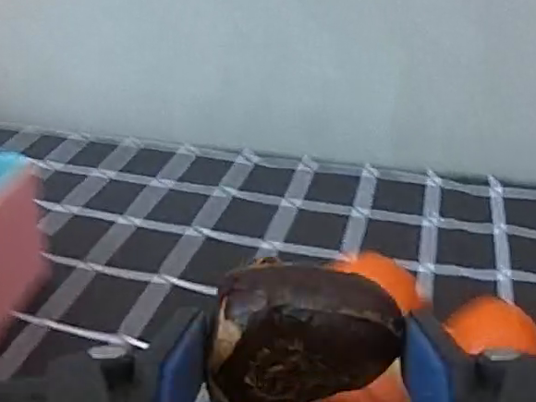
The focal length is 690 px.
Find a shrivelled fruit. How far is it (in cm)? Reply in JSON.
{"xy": [298, 335], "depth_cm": 11.7}
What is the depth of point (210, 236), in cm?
35.2
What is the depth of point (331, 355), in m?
0.12
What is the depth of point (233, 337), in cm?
11.7
